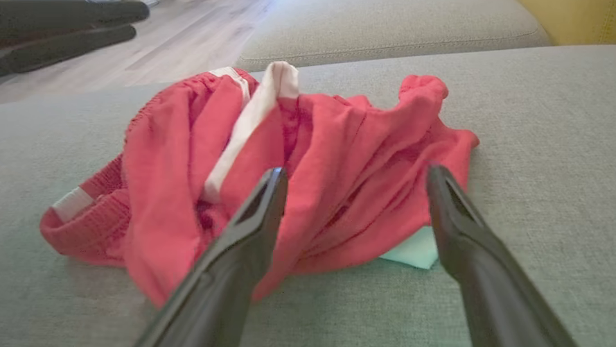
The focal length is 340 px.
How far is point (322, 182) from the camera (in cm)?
13.9
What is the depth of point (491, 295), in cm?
6.5
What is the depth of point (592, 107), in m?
0.261
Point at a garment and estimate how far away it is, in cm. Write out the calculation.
Location: (287, 124)
Edges: (52, 246), (437, 116)
Size in the image = √((437 − 52)² + (246 − 116)²) = 406 px
True size ≈ 22.0 cm
Distance from the camera = focal length × true size ÷ size in the image = 340 × 22.0 ÷ 406 = 18.4 cm
